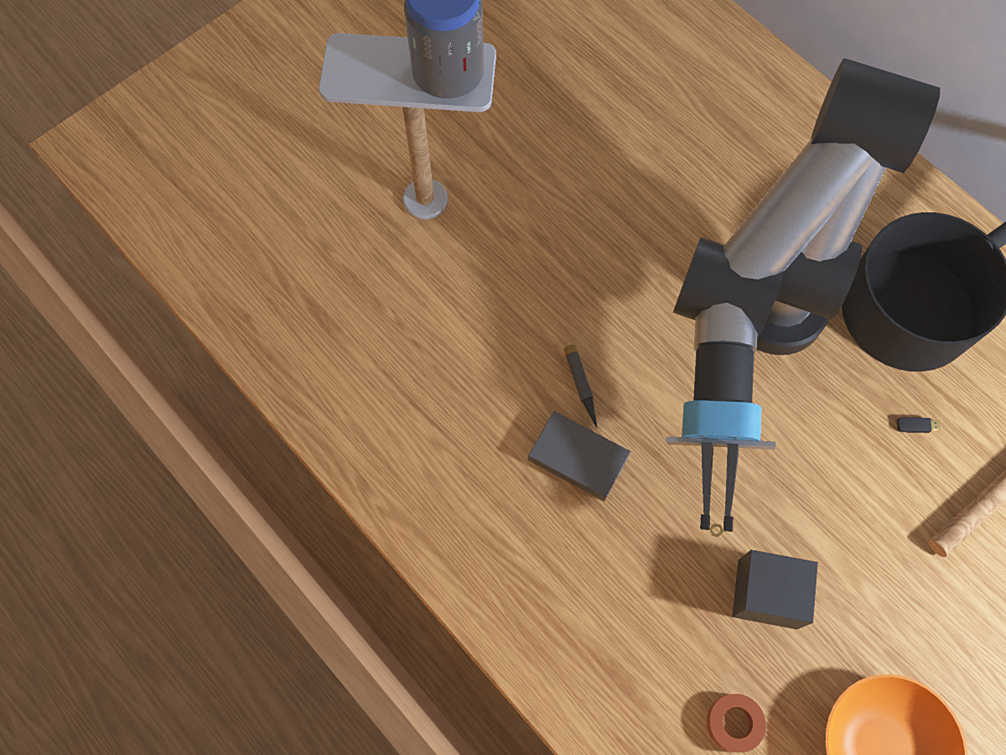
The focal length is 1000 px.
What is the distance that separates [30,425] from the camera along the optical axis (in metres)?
2.108

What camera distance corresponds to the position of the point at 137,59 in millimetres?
2432

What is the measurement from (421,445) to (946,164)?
0.845 m

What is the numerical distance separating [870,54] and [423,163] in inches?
25.91

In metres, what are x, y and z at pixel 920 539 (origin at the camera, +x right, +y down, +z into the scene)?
(0.479, 0.186, 1.153)

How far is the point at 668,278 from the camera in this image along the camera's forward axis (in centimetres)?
126.8

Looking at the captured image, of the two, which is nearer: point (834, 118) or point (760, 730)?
point (834, 118)

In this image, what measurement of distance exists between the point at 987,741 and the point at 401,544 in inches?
26.40

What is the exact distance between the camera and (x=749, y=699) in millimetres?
1073

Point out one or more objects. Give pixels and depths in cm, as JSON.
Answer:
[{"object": "pot", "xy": [926, 291], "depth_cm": 125.8}, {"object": "marker", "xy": [580, 380], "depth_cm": 120.3}]

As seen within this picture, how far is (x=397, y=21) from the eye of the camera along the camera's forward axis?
1406 millimetres

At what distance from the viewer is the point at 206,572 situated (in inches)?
78.85

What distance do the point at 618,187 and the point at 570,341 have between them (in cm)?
22.9

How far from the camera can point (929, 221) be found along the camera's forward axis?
1207 mm

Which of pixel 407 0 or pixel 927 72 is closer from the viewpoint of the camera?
pixel 407 0

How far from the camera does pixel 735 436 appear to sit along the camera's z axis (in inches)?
41.70

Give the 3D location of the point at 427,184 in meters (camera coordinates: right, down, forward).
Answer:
(-0.095, -0.240, 1.252)
